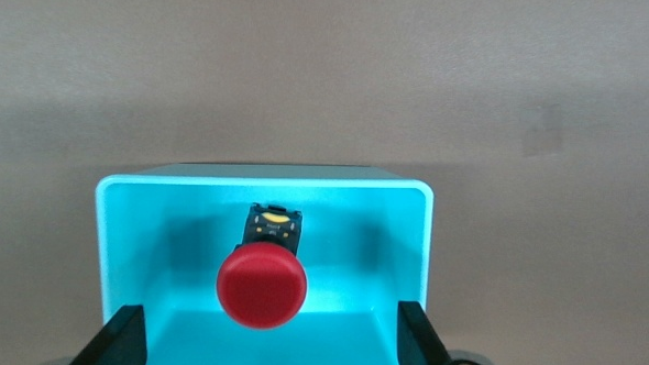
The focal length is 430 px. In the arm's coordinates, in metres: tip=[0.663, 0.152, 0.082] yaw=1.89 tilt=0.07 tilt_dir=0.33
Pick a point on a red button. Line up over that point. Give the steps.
Red button: pixel (261, 284)
Going straight down, the gripper lands at: (275, 298)
Error right in the picture ≈ -0.006 m
Error up in the picture ≈ 0.007 m
Picture right, in the arm's axes = (cos(yaw), sin(yaw)) = (cos(1.89), sin(1.89)) = (-0.314, 0.949)
Picture up, in the arm's axes = (-sin(yaw), cos(yaw)) = (-0.949, -0.314)
Move = error right * picture right + error up * picture up = -0.006 * (-0.314, 0.949) + 0.007 * (-0.949, -0.314) = (-0.005, -0.008) m
Target = tip + move = (0.663, 0.152) + (-0.005, -0.008) = (0.658, 0.144) m
Length of the move = sqrt((-0.005)^2 + (-0.008)^2) = 0.009 m
Lined up before moving (within 0.02 m)? 0.009 < 0.02, so yes
